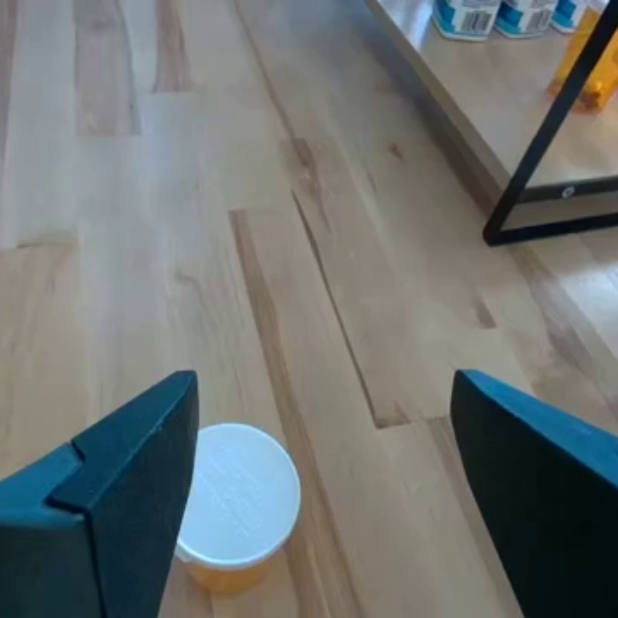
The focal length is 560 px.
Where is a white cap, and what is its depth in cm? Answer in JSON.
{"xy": [246, 486], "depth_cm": 17.3}
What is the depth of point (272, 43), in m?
0.462
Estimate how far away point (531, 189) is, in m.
0.306
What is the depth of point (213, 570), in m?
0.166
